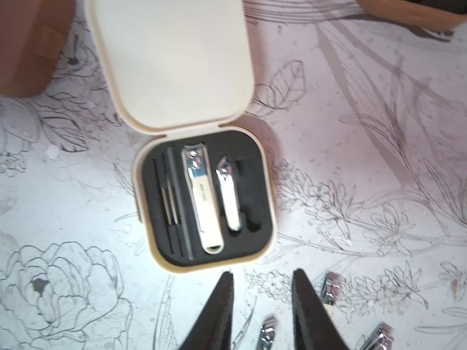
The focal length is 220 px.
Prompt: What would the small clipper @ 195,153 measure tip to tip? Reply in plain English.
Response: 8.7 centimeters or so.

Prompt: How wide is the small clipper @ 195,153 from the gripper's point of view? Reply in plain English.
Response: Around 2.0 centimeters, I'd say.

